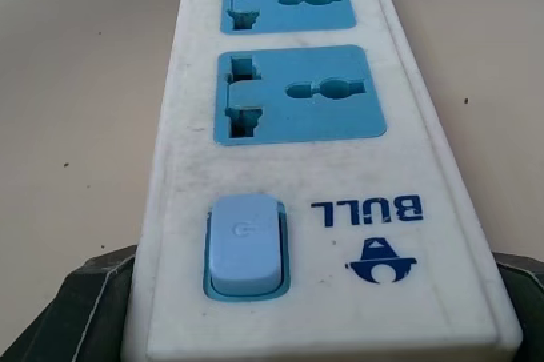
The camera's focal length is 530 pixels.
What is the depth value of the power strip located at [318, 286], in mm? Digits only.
74
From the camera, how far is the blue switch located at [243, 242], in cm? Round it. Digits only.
8
